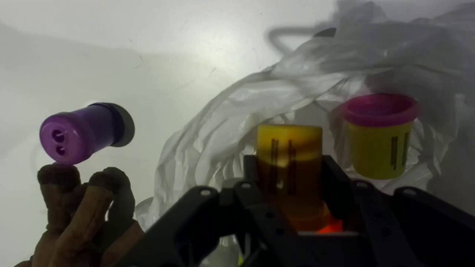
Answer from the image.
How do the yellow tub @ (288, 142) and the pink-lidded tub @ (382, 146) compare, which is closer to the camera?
The yellow tub

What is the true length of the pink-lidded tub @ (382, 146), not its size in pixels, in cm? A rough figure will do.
Approximately 7 cm

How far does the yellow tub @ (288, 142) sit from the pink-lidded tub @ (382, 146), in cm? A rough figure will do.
Approximately 8 cm

